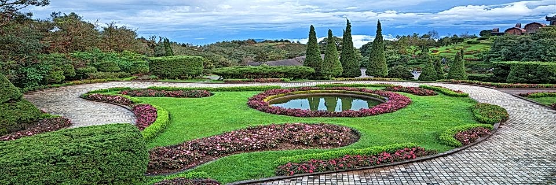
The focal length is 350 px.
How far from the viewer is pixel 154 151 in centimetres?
848

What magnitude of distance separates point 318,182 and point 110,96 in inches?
500

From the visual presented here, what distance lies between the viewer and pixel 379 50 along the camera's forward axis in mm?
25609

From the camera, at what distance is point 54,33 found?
87.7 ft

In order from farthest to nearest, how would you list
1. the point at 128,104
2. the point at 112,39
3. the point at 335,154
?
1. the point at 112,39
2. the point at 128,104
3. the point at 335,154

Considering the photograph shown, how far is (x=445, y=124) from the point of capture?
11.0 metres

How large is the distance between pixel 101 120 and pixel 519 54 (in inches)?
1328

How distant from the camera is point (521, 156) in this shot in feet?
26.5

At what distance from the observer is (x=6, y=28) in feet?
48.2

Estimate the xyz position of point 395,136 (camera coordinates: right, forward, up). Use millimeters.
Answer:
(3268, 9797, -1219)

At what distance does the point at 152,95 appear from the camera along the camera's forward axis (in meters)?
17.2

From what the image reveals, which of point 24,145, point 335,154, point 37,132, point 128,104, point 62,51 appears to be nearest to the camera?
point 24,145

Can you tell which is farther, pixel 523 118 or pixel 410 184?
pixel 523 118

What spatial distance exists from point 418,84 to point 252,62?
73.3ft

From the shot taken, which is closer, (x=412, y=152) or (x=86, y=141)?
(x=86, y=141)

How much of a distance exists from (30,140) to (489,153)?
948 cm

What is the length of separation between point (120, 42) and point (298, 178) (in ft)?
104

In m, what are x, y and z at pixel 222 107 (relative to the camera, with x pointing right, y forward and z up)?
(-2.26, 14.19, -0.62)

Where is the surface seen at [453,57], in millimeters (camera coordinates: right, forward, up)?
(21664, 43469, 4333)

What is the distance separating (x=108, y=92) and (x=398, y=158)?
15882mm

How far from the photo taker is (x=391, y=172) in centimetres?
729

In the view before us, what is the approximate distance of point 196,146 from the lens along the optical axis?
8.95 meters

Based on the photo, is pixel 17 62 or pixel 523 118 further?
pixel 17 62
